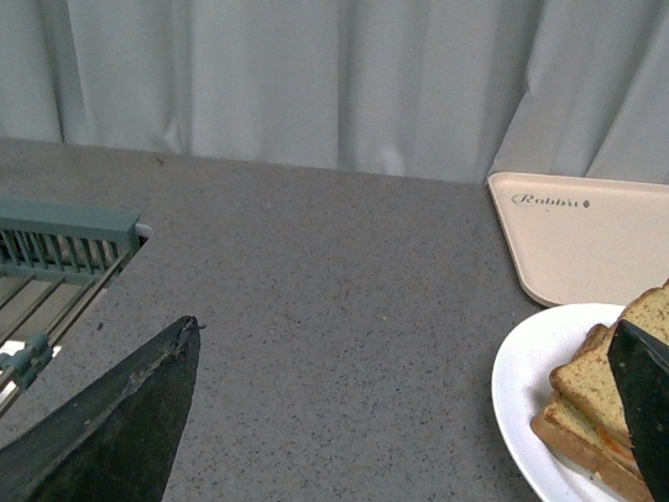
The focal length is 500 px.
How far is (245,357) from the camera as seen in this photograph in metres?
0.39

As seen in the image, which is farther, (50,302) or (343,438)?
(50,302)

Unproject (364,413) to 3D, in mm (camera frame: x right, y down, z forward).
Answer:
(21, 116, 352)

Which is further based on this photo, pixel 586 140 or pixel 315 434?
pixel 586 140

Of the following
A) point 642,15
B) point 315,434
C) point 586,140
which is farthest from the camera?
point 586,140

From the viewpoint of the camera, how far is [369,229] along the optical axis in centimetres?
56.2

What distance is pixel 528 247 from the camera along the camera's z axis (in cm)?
53.8

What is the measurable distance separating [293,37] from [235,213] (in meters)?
0.22

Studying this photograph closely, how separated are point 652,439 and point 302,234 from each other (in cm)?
47.8

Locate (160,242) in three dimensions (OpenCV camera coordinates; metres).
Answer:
(-0.185, -0.009, 0.531)

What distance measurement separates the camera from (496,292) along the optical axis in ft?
1.56

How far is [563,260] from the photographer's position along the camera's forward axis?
0.52 meters

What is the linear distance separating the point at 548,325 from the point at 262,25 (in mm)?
462

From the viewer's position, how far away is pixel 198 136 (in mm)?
688

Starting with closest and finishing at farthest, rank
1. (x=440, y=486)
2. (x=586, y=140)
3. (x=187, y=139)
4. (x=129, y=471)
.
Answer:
(x=129, y=471) → (x=440, y=486) → (x=586, y=140) → (x=187, y=139)

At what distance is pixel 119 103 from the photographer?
2.234 ft

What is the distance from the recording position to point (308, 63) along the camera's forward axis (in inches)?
23.81

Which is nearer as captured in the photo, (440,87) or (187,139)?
(440,87)

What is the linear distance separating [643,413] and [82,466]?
0.296ft

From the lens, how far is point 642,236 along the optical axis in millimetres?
571

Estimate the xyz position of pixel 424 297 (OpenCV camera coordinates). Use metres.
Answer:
(0.085, 0.044, 0.464)

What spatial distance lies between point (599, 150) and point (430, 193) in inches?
9.16

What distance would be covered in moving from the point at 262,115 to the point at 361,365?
39.4cm
